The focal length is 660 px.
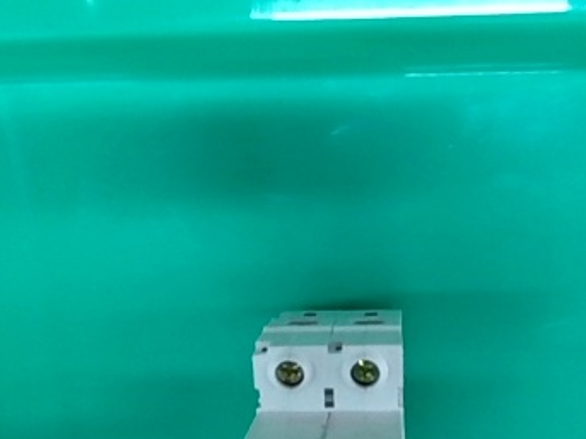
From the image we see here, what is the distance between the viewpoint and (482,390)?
0.655 feet

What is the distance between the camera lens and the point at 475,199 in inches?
7.45

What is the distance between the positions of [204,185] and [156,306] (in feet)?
0.134

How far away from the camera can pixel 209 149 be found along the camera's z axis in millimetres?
196

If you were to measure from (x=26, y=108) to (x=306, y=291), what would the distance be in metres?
0.097

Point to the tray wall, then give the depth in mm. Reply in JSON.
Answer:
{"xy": [366, 5], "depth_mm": 162}

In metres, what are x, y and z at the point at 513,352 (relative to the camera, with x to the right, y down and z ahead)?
(0.068, 0.041, 0.196)

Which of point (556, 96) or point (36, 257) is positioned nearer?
point (556, 96)

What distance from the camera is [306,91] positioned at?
19.0cm

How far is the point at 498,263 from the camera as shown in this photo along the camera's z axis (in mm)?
192

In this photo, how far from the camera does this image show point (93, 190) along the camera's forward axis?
0.666 ft

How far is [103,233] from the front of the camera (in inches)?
8.08

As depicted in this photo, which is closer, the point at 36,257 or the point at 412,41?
the point at 412,41

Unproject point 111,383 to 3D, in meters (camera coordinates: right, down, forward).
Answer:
(-0.057, 0.052, 0.214)

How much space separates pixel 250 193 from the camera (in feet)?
0.648

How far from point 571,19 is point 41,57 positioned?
0.139 metres

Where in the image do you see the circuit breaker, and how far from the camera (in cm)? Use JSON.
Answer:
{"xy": [328, 424], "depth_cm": 15.2}

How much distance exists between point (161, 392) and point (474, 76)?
136 millimetres
